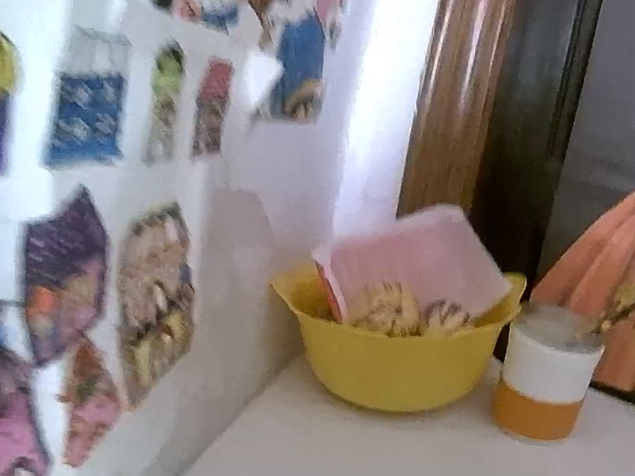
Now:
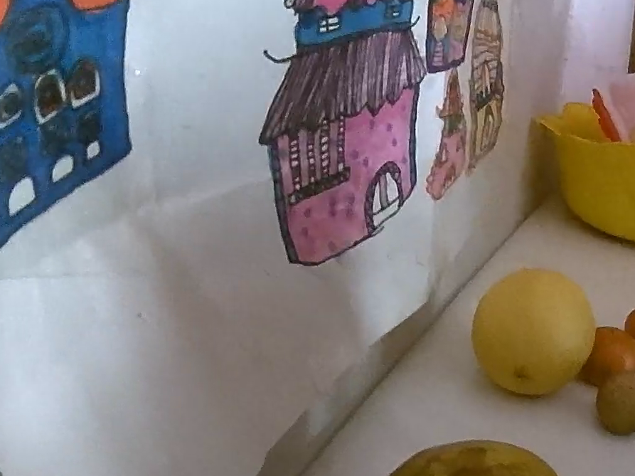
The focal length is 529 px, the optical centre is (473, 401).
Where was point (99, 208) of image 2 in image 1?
out of view
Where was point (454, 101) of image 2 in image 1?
[84, 369]
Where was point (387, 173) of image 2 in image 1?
[17, 468]
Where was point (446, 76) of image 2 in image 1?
[66, 355]
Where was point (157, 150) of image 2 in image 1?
out of view
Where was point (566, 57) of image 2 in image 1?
[336, 192]
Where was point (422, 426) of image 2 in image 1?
out of view
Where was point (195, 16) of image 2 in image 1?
out of view
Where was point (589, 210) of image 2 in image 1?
[323, 376]
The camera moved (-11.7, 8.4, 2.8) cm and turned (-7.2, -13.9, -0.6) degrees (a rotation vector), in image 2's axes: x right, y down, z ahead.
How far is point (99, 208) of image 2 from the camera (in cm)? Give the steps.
In image 1: out of view, so can't triangulate
Estimated depth ≈ 8.0 cm
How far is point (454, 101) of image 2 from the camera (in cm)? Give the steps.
In image 1: (84, 369)
Lens distortion: too large to triangulate
Estimated depth ≈ 19.9 cm
